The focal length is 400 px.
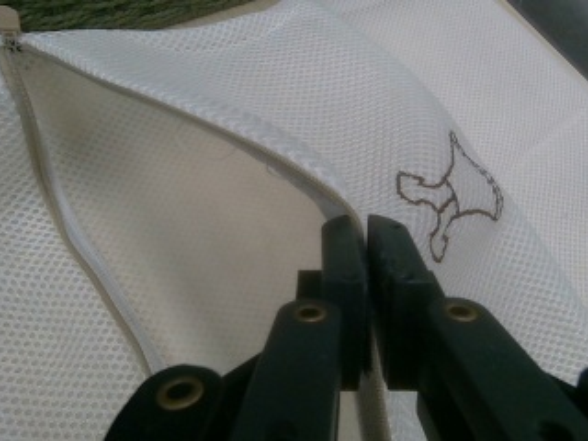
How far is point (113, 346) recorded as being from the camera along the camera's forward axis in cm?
18.6

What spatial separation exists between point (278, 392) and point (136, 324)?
161 millimetres

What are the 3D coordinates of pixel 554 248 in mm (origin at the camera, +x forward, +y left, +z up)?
(267, -183, -20)

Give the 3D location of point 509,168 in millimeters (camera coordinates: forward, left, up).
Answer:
(290, -163, 40)

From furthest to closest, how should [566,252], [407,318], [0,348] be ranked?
[566,252] → [0,348] → [407,318]

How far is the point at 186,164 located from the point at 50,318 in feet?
0.32

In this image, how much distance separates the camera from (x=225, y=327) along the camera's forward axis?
8.00 inches

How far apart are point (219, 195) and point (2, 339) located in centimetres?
11.6

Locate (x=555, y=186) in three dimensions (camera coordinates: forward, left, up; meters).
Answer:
(0.290, -0.200, 0.026)

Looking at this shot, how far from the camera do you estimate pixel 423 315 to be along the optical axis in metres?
0.07

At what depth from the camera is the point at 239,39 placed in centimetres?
25.2

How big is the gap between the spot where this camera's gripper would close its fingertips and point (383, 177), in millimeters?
104

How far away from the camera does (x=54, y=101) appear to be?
0.654 feet

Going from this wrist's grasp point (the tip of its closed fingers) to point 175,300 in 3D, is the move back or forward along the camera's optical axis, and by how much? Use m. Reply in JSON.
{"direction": "forward", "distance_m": 0.094}

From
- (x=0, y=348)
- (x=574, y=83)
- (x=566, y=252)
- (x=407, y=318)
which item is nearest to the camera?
(x=407, y=318)

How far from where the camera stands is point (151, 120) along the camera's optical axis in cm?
21.7

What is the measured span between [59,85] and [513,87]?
1.083 ft

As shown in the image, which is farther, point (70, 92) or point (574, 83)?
point (574, 83)

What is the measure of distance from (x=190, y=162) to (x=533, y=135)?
0.27 metres

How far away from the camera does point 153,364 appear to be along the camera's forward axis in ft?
0.61

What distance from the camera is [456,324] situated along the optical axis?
6.3 cm

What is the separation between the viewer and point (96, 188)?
0.698ft

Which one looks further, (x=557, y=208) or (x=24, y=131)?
(x=557, y=208)

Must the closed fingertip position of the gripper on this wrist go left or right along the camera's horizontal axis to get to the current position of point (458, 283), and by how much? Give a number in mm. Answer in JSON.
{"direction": "right", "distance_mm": 72}

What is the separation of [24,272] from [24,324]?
23 millimetres

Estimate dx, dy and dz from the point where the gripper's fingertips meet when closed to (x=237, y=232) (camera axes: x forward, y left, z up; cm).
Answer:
(11.0, 4.7, 0.0)

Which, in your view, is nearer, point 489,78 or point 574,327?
point 574,327
